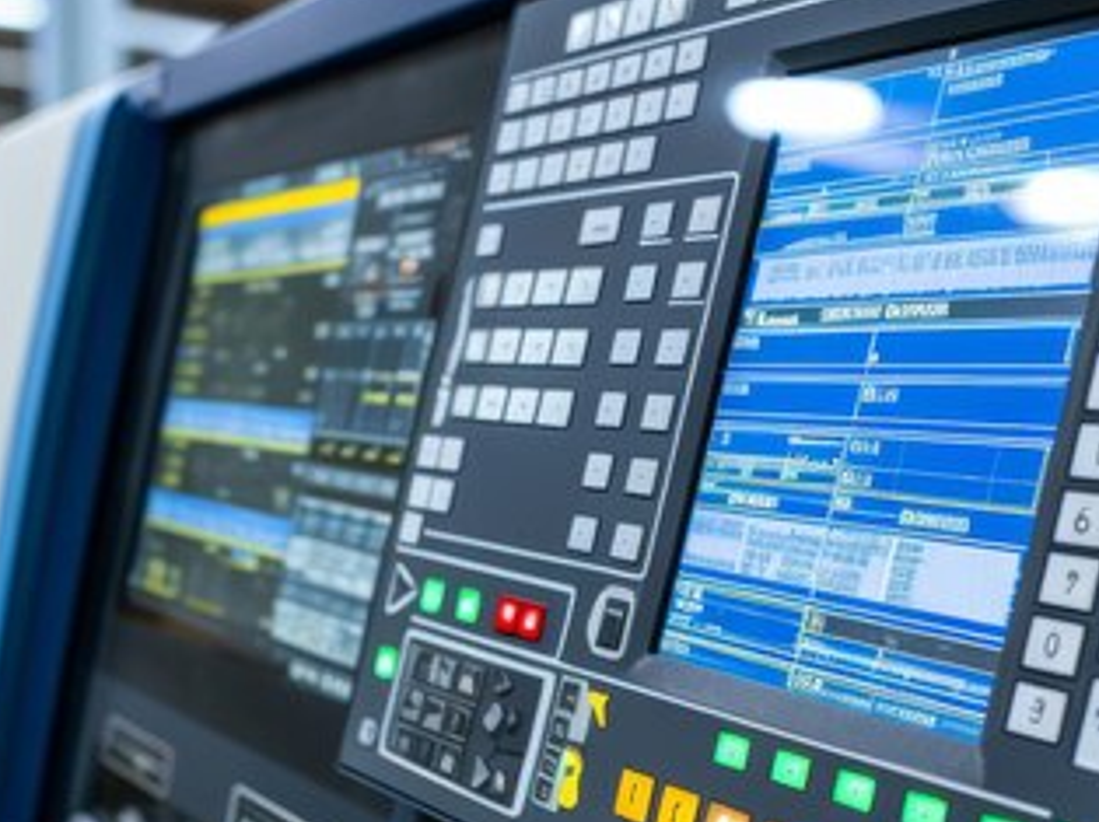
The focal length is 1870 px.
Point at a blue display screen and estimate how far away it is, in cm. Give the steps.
Pixel: (904, 365)
Edge pixels: (806, 694), (1002, 43)
Apparent size = sqrt((1002 - 806)^2 + (694 - 43)^2) = 680 px
Physical size: about 18.5 cm
Distance from the camera = focal length * physical size / apparent size = 1870 * 18.5 / 680 = 50.9 cm
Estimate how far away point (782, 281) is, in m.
0.55
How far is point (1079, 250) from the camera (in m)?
0.47
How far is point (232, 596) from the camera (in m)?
0.84
